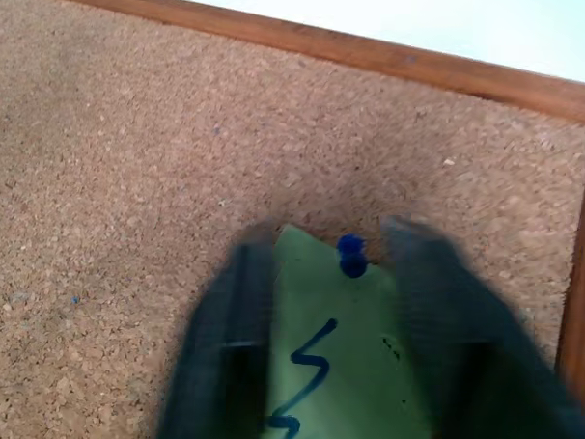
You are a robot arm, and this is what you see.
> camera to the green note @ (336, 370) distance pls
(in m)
Its depth is about 0.090 m.
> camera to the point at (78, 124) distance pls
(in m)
Its depth is about 0.152 m.
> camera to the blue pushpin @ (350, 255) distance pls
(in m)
Its depth is about 0.108 m.
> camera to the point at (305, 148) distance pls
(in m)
Its depth is about 0.136 m.
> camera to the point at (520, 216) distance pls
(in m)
Its depth is about 0.117 m.
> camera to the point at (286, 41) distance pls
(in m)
Its depth is about 0.161 m.
